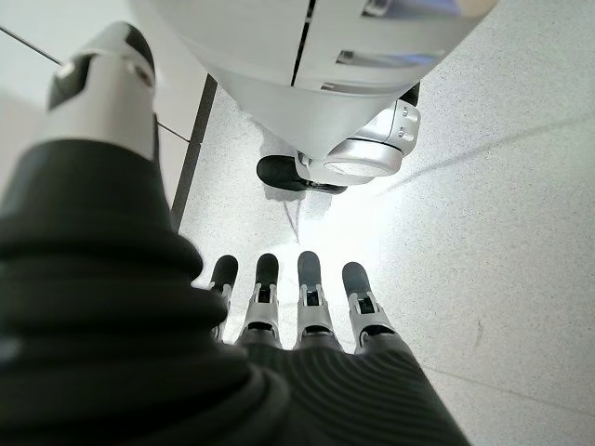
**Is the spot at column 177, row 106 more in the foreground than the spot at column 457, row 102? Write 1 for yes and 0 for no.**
1

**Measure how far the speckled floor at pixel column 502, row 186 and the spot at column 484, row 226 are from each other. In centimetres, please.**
8.7

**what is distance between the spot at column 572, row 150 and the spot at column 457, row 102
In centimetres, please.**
24.9

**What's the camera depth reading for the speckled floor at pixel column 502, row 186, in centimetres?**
55.1

